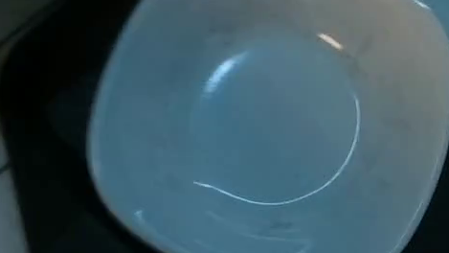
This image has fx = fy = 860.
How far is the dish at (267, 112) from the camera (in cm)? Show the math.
True size ≈ 12.3 cm
Edges: (113, 49), (437, 184)
Size in pixels = √((437 - 113)² + (184 - 49)²) = 351 px
Depth = focal length · true size / size in pixels = 860 · 12.3 / 351 = 30.1 cm
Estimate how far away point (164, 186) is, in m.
0.303
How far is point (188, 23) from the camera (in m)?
0.316
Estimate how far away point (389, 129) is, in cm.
32.6
